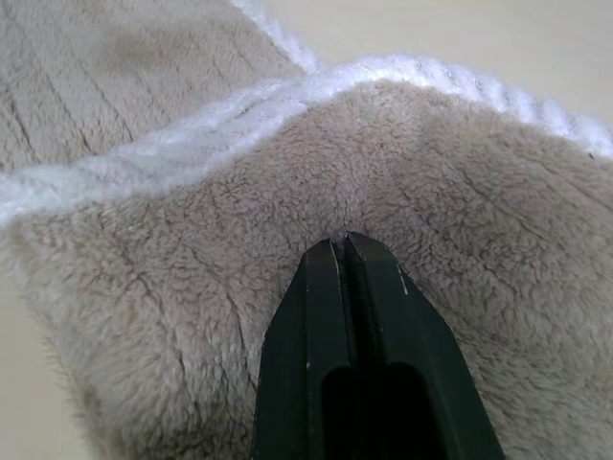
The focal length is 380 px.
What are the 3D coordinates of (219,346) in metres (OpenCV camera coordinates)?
(-0.016, 0.023, 0.074)

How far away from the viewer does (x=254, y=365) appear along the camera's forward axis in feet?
0.246

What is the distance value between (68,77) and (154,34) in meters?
0.033

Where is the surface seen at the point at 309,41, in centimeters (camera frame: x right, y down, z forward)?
(0.3, -6.8, 13.6)

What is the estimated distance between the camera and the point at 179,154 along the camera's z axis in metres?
0.096

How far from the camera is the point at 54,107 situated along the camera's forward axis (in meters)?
0.107

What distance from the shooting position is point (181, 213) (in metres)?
0.087

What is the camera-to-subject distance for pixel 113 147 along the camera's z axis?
97 mm

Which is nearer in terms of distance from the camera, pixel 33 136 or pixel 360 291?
pixel 360 291

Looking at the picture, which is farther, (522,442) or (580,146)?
(580,146)

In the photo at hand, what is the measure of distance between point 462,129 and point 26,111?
0.398 feet

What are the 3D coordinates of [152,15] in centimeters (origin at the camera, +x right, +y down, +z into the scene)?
(-5.4, -7.8, 13.6)

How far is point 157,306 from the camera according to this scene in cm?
7.5

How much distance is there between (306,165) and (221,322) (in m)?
0.045

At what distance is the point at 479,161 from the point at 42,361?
10.8 centimetres

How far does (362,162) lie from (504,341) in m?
0.053

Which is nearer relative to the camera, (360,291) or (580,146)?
(360,291)

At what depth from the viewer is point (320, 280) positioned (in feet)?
0.235

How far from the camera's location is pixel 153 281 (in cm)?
7.8

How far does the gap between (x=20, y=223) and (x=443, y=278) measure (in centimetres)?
9.2

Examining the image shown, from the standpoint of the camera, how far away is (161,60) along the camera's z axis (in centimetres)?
12.3
